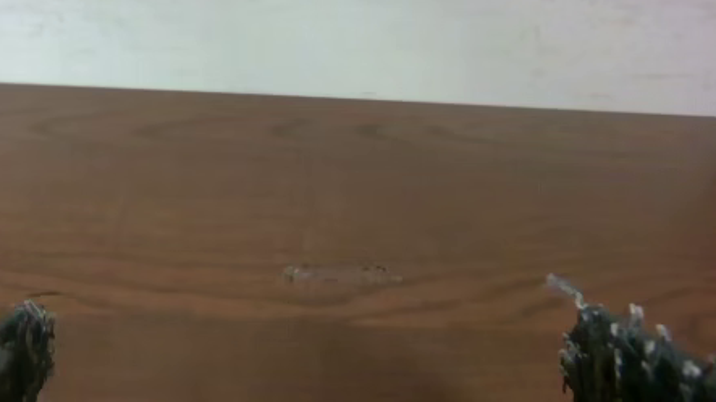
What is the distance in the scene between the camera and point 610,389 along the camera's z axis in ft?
0.294

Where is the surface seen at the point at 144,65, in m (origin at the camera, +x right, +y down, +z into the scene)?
(-0.246, -0.157, 0.574)

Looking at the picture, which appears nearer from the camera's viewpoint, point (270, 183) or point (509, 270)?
point (509, 270)

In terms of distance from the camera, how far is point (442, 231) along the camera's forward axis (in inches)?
16.68

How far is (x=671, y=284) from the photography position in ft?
1.321

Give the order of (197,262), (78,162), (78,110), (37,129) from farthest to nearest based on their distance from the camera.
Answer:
(78,110) → (37,129) → (78,162) → (197,262)

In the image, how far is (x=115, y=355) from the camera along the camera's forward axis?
0.941ft

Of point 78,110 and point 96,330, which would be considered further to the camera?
point 78,110

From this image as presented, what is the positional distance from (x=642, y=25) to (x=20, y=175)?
65.6 cm

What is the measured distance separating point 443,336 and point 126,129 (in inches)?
14.42

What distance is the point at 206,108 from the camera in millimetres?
561

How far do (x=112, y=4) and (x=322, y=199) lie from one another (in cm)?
33.0

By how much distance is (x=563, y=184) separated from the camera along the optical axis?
507 mm

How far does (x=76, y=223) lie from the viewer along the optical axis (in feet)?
1.235

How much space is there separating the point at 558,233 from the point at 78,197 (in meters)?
0.388

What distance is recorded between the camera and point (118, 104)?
551mm

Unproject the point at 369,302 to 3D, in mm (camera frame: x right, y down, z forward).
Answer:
(6, 66, 349)

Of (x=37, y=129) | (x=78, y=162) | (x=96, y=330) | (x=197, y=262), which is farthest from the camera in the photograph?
(x=37, y=129)

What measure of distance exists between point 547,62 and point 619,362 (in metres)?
0.595

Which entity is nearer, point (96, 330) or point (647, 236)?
point (96, 330)

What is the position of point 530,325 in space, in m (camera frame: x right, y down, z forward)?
(0.108, 0.078, 0.350)

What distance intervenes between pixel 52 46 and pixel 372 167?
1.280ft

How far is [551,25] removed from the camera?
598 millimetres
